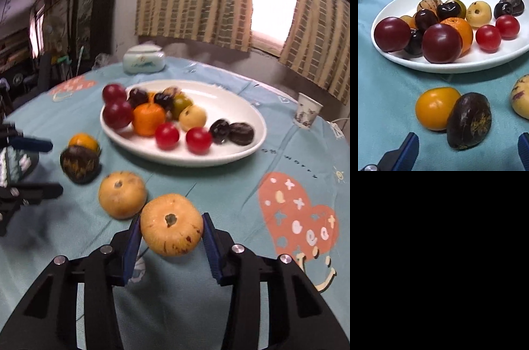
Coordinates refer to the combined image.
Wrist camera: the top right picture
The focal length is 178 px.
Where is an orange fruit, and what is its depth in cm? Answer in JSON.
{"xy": [434, 107], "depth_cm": 13.7}
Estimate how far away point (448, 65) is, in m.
0.161
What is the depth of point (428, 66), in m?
0.162
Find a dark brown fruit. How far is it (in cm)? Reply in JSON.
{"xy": [469, 120], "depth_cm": 12.5}
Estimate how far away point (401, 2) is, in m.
0.277
